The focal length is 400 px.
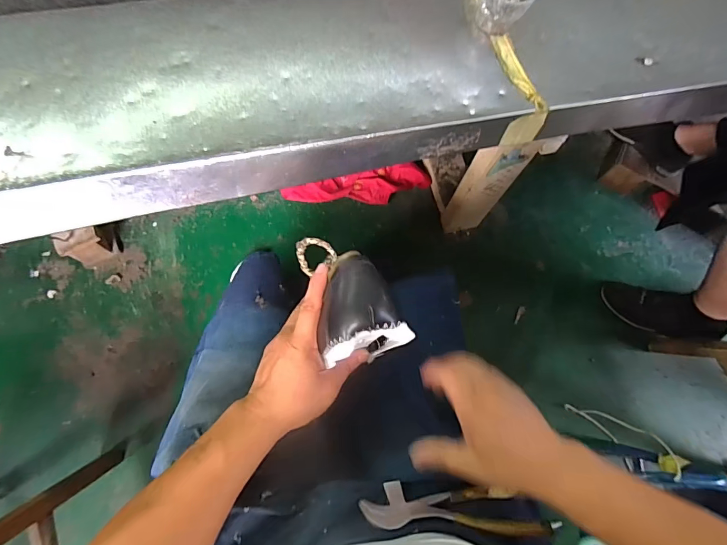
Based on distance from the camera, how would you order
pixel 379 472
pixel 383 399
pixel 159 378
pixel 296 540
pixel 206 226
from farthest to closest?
pixel 206 226 → pixel 159 378 → pixel 383 399 → pixel 379 472 → pixel 296 540

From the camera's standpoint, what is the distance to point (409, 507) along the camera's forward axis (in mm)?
409

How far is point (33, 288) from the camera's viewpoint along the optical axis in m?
1.020

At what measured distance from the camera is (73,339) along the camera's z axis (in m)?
0.997

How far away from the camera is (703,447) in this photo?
1.004 meters

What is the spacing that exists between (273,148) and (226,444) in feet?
0.902

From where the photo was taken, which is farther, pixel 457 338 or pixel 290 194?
pixel 290 194

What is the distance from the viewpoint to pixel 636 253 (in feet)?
3.714

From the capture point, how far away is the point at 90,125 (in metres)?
0.383

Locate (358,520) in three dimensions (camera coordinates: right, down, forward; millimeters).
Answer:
(-4, 236, 396)

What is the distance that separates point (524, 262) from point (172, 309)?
0.945 m

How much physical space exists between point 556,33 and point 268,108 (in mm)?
353

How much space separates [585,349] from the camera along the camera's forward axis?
104.2 cm

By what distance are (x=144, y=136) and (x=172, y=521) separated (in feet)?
1.115

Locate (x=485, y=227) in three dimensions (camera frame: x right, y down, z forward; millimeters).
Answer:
(346, -130, 1123)

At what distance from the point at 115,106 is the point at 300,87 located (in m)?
0.186

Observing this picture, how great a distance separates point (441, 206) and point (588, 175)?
51.4cm

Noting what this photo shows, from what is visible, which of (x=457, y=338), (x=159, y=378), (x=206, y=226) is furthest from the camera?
(x=206, y=226)

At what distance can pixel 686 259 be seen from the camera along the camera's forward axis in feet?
3.658

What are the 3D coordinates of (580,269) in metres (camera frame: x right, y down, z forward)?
(0.599, -0.010, 1.100)

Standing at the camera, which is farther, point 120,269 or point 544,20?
point 120,269

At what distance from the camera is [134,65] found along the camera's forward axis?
406 mm
